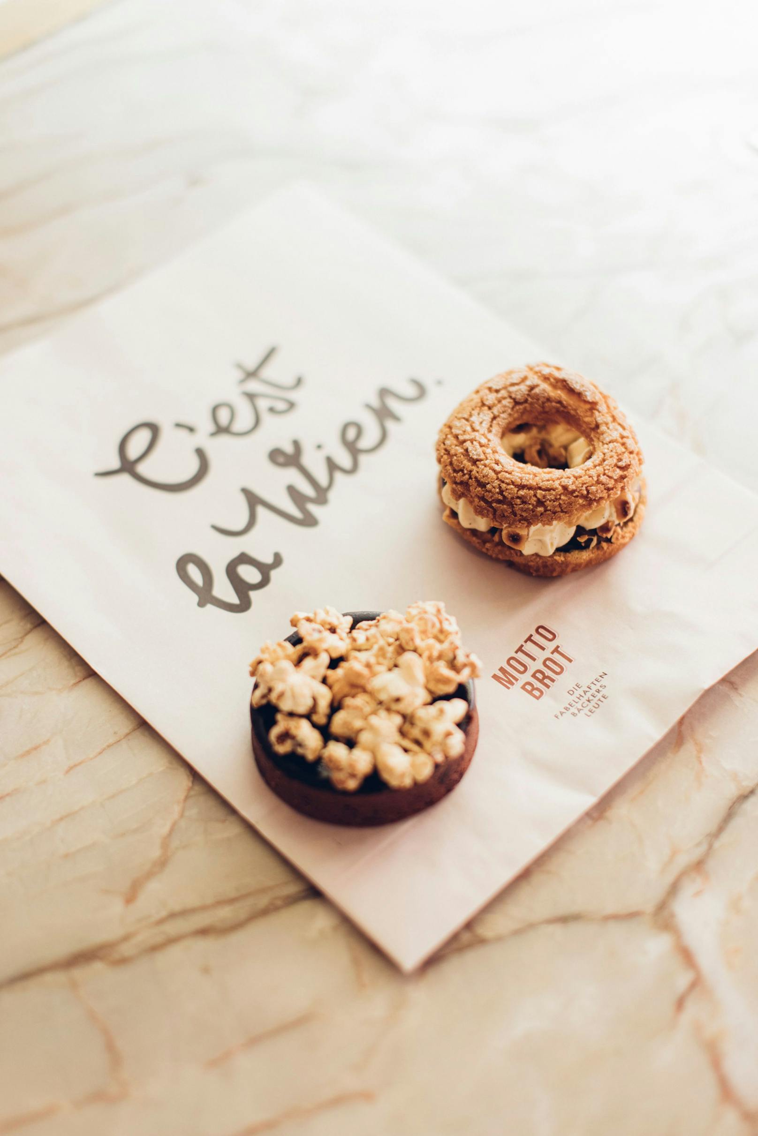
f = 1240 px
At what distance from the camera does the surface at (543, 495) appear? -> 0.482 m
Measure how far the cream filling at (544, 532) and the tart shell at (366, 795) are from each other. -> 0.132 m
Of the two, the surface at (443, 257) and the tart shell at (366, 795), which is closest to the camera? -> the tart shell at (366, 795)
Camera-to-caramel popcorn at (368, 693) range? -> 0.434 m
